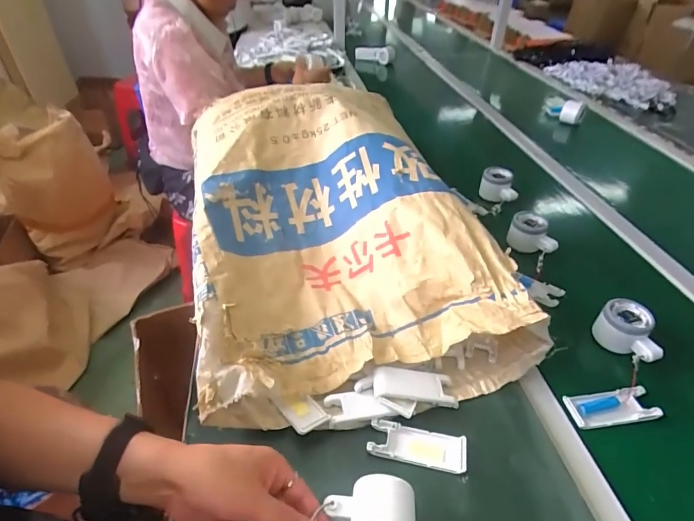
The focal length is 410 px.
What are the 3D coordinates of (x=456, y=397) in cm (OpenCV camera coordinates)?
(13.3, 16.6, 49.2)

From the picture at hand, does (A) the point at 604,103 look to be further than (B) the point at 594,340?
Yes

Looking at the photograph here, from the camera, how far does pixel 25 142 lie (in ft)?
5.328

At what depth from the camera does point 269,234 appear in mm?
644

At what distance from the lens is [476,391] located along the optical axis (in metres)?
0.506

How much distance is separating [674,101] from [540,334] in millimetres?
1458

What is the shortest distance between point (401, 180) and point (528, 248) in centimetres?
29.2

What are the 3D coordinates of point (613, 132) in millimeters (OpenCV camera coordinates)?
(805, -387, 1251)

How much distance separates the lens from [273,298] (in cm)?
56.5

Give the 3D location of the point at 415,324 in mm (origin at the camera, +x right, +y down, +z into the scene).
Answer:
(88, 83, 527)

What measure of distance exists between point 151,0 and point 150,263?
1287mm

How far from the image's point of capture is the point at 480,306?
1.637ft

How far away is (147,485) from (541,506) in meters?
0.367

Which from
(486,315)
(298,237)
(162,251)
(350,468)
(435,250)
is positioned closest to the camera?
(350,468)

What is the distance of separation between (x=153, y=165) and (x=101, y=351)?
33.56 inches

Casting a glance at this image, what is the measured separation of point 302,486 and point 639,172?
142.5 cm

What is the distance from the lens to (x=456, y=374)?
527 millimetres

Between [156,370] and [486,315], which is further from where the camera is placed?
[156,370]

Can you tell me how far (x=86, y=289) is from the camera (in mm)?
2000

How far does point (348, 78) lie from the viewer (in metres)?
1.829

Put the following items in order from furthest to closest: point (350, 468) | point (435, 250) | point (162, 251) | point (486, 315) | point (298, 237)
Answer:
point (162, 251) → point (298, 237) → point (435, 250) → point (486, 315) → point (350, 468)

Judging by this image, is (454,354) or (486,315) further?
(454,354)

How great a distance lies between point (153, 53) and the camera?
1017 millimetres
